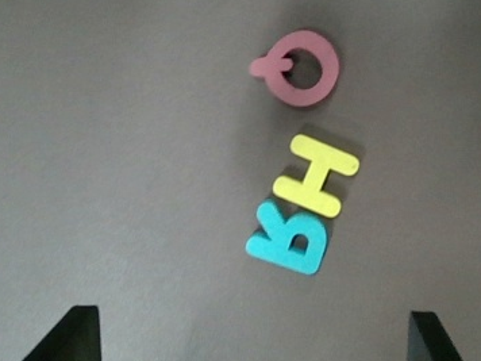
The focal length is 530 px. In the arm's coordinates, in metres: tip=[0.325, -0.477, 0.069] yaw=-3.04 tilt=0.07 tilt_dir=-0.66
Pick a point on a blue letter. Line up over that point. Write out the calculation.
Blue letter: pixel (273, 248)
Where the gripper would land: (274, 265)
Gap right in the image ≈ 0.000 m
Gap up in the image ≈ 0.010 m
Image right, in the arm's axes = (cos(yaw), sin(yaw)) = (cos(-3.04), sin(-3.04)) = (-0.995, -0.101)
Image up, in the arm's axes = (-sin(yaw), cos(yaw)) = (0.101, -0.995)
Move = gap right × image right + gap up × image up = 0.000 × (-0.995, -0.101) + 0.010 × (0.101, -0.995) = (0.001, -0.010) m
Target = tip + move = (0.325, -0.477) + (0.001, -0.010) = (0.326, -0.487) m
Length of the move = √(0.001² + (-0.010)²) = 0.010 m
Lined up to begin with (within 0.02 m)? 0.010 < 0.02, so yes
